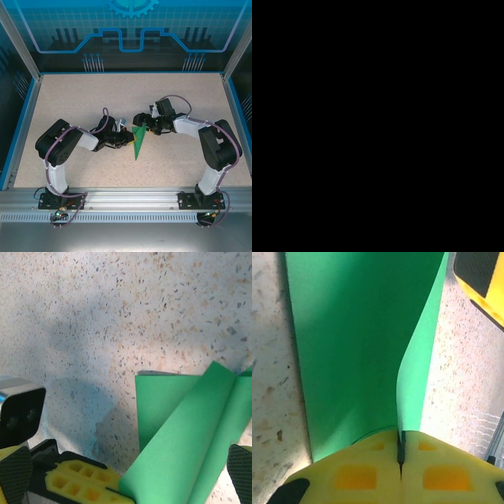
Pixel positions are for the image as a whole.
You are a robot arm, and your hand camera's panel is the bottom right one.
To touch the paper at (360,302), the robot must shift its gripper 0.6 in to the left, 1.4 in up and 1.2 in forward.
